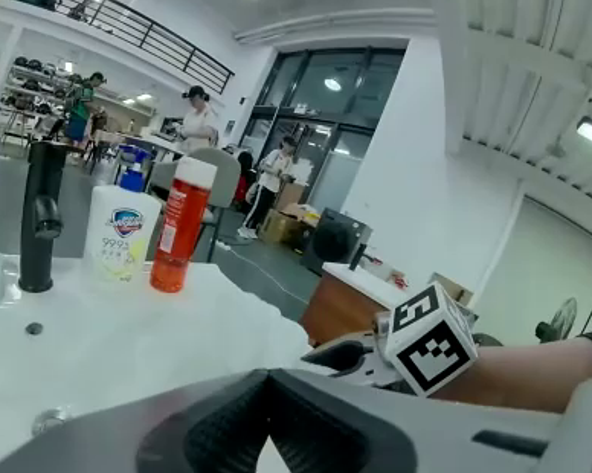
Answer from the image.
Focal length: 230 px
What is the distance between the surface at x=456, y=156 and the surface at x=312, y=95, measured point to point (feet)? Just the number.

11.4

Is the surface at x=312, y=95 nearer to the camera than the surface at x=89, y=382, or the other way round?

surface at x=89, y=382

How much further from the camera does the surface at x=458, y=160 appear to be than the surface at x=145, y=348 (feet)? Just the number.

9.4

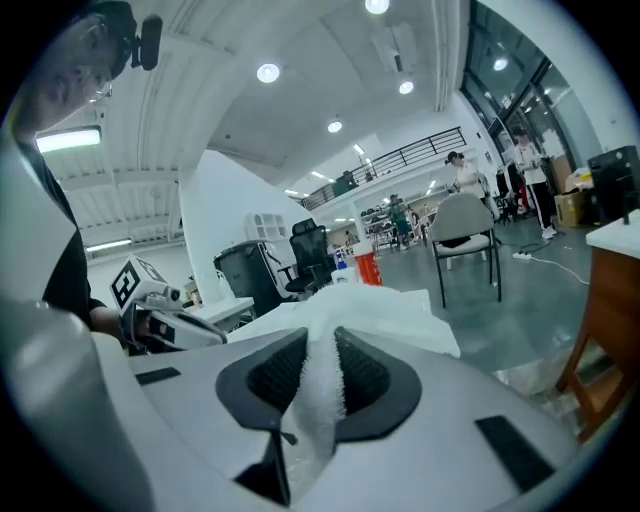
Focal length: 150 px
What is the distance between the surface at x=229, y=274 and the surface at x=191, y=198, measured point to point (feet)? Just the number.

3.7

Is the surface at x=319, y=144 nearer to the camera than the surface at x=191, y=198, or the other way round?

surface at x=191, y=198

How much further from the camera does the surface at x=222, y=137 appear to be than the surface at x=229, y=274 (feet)? Just the number.

8.0

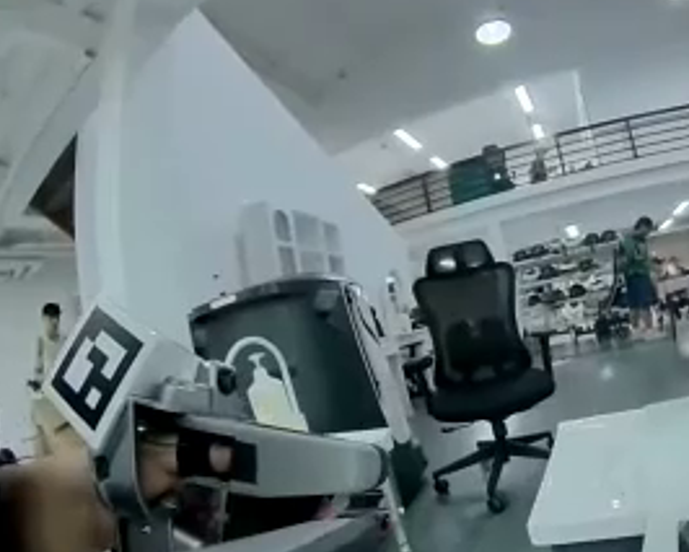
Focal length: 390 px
What is the distance between the surface at x=498, y=120 and the surface at x=312, y=304, measured point to point (feet)? Just the number.

21.9

Is the surface at x=553, y=50 nearer to the camera than the surface at x=312, y=304, or the other way round?

surface at x=312, y=304

How much further from the camera does the surface at x=506, y=34 appear to be than the surface at x=317, y=224 (feet)? Just the number.

5.3

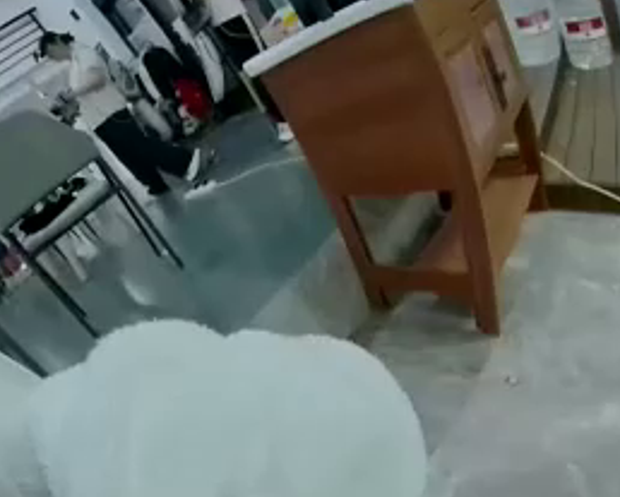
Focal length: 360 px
What is the distance between the surface at x=25, y=92 and the surface at x=349, y=286, measured point to point (feet)? Just the number.

21.7

Is the surface at x=255, y=8 nearer to the camera than the surface at x=25, y=92, or the other way round?

surface at x=255, y=8

How much further from the camera does the surface at x=164, y=70 appear to be than the surface at x=58, y=169 (feet)? Just the number.

12.0

